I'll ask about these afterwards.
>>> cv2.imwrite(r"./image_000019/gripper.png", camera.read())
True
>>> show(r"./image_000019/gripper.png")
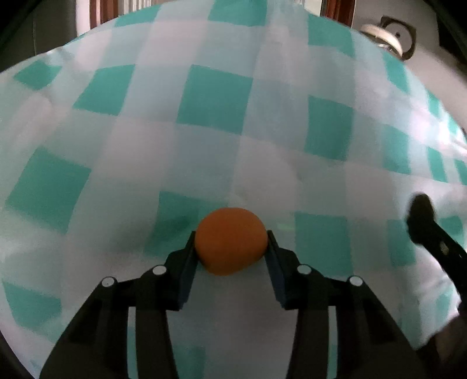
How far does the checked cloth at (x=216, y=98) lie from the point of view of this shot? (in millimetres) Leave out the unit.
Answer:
132
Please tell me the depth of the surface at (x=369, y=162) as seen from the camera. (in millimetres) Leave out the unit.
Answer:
152
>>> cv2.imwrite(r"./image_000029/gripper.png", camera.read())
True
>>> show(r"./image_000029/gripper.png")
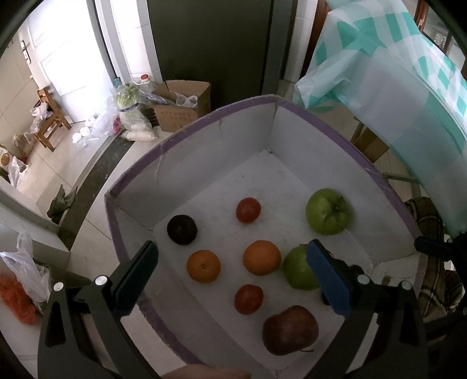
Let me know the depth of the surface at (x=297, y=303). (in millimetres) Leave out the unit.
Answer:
202
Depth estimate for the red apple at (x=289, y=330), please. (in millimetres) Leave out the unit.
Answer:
144
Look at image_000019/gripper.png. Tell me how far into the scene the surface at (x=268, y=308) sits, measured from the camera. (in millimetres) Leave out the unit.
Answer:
97
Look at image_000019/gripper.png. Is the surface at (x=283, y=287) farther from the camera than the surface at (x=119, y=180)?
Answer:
No.
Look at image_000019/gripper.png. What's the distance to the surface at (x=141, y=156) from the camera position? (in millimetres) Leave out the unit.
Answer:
126
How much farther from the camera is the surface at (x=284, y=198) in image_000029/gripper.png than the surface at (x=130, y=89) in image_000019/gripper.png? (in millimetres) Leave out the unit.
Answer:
150
